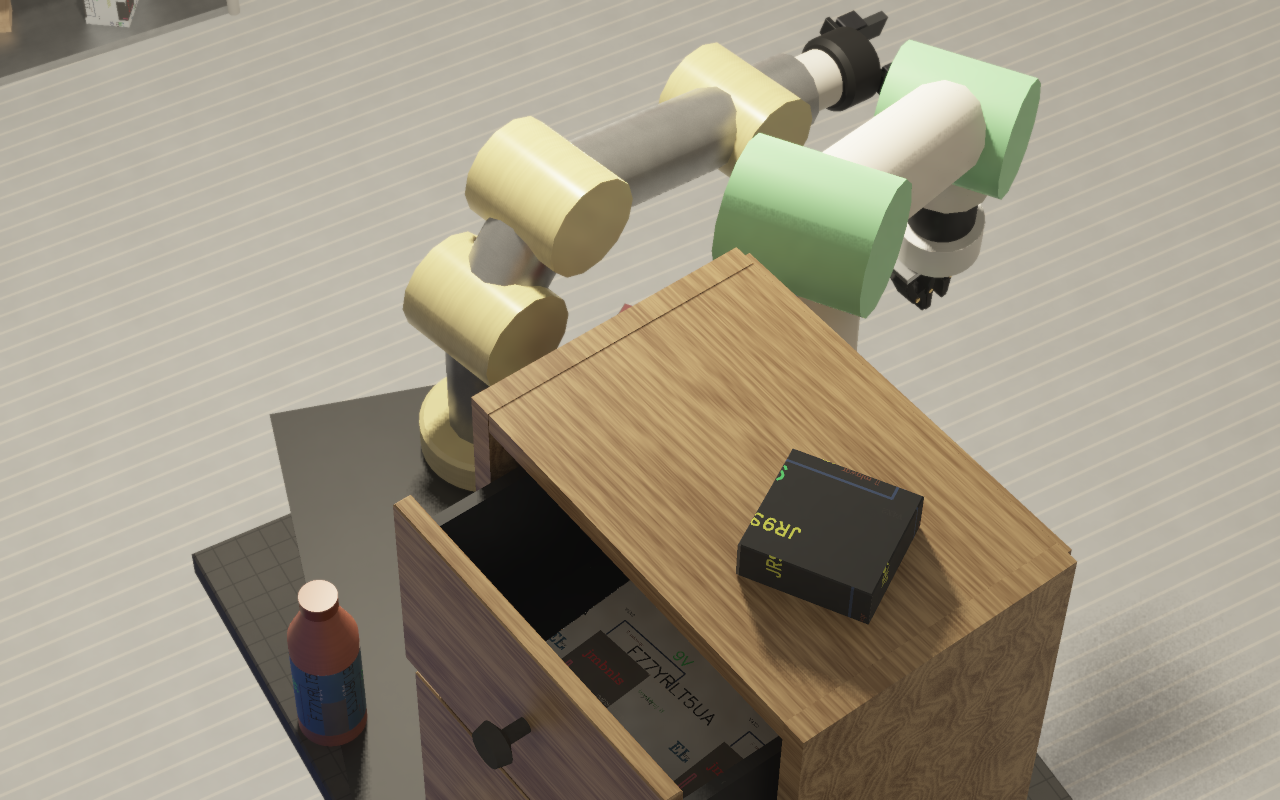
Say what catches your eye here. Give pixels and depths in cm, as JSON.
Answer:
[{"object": "box", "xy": [829, 536], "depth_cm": 152.3}]

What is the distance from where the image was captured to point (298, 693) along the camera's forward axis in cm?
223.9

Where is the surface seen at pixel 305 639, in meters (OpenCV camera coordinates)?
(-0.255, 0.183, 2.184)

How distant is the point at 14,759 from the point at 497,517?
5.791ft

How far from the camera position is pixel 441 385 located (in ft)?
8.125

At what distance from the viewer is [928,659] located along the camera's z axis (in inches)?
59.22

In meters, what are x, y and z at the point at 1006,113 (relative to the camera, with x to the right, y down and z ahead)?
(0.274, -0.214, 2.143)

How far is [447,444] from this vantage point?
2.434 meters

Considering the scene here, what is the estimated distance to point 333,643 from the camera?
2.186 m

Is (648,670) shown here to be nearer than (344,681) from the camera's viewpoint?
Yes

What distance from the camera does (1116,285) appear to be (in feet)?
12.332

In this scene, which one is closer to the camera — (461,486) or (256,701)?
(461,486)

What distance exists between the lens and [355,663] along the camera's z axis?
221.7 cm

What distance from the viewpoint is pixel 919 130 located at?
2031 millimetres

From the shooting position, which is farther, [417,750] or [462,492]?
[462,492]

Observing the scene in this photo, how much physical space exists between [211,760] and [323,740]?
3.382ft

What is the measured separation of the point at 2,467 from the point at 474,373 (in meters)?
1.372

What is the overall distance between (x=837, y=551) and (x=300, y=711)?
2.779 ft
